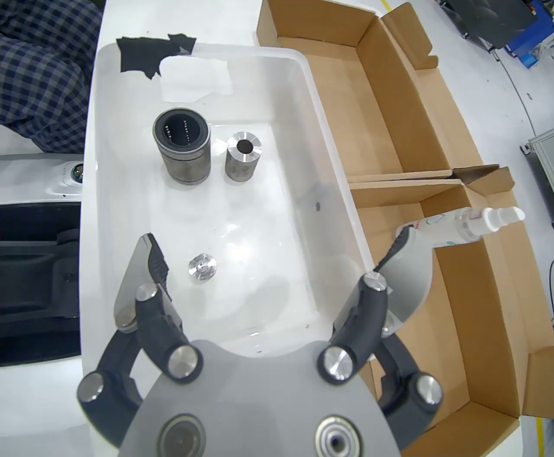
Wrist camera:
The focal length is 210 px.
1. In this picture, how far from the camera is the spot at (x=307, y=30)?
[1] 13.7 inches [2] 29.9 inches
[1] 13.7 inches
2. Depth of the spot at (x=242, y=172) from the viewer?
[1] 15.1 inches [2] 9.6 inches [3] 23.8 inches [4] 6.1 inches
[2] 9.6 inches
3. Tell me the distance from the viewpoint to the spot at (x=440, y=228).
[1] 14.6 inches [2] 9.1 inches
[2] 9.1 inches
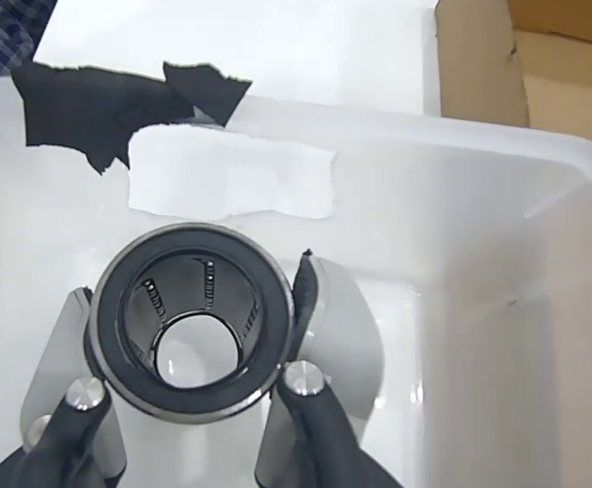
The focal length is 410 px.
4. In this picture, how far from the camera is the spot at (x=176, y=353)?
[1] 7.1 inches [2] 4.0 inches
[1] 7.1 inches
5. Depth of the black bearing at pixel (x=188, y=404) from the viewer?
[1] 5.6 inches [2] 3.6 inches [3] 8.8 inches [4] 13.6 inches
[2] 3.6 inches
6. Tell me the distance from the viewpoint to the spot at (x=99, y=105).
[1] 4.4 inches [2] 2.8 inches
[1] 4.4 inches
